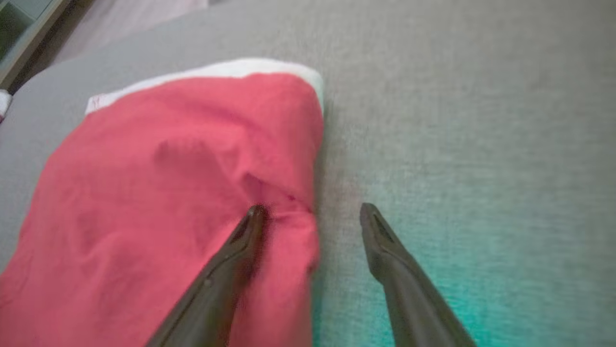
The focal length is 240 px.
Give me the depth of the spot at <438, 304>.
Around 6.0 cm
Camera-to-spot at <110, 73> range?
Around 25.5 cm
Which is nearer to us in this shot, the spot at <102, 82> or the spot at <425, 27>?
The spot at <425, 27>
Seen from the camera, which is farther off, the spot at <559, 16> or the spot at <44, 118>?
The spot at <44, 118>
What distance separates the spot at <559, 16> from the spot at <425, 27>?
Around 6.6 cm
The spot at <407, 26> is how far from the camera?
Around 13.9 cm
